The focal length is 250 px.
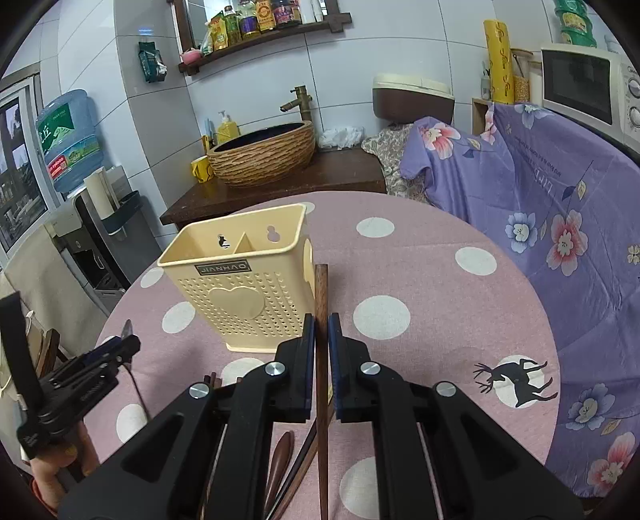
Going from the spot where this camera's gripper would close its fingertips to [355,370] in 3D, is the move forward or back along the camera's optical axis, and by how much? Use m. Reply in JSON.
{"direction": "back", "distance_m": 0.054}

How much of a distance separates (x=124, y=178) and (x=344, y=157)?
88.5 cm

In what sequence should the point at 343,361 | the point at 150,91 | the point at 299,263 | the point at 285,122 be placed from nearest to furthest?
the point at 343,361 → the point at 299,263 → the point at 150,91 → the point at 285,122

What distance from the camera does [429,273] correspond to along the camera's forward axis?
1.093 feet

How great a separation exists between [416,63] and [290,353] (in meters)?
1.122

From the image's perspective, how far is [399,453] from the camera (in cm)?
4.1

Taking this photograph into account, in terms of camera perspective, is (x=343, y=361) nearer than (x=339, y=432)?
Yes

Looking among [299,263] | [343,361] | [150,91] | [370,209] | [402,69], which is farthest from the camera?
[402,69]

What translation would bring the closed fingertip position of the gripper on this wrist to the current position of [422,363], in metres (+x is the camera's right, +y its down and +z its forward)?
(0.108, 0.077, 0.104)

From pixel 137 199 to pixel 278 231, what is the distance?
2.689ft

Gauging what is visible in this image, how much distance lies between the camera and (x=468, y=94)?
75.3 cm

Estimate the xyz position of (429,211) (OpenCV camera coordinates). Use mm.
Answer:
(217, -94, 456)

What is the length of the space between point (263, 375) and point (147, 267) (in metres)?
1.075

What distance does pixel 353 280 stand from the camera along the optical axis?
351 mm

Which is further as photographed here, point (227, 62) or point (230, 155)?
point (227, 62)

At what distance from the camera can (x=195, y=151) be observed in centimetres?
96.1

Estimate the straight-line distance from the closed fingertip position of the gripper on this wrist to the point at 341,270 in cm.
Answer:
24.7

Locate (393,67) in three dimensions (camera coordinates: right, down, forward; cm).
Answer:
(29.5, -78.0, 74.7)

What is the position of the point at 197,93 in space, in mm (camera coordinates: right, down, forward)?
(-580, -774, 857)

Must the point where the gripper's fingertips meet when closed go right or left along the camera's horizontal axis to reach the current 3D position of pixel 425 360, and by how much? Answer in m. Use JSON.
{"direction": "right", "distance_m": 0.112}

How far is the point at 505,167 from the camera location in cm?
53.4

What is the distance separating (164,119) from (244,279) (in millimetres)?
985

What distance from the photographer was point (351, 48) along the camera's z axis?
0.715 m

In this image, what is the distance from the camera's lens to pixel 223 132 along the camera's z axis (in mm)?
923

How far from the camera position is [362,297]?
0.323 meters

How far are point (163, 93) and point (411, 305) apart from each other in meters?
1.147

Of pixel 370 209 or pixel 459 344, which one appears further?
pixel 370 209
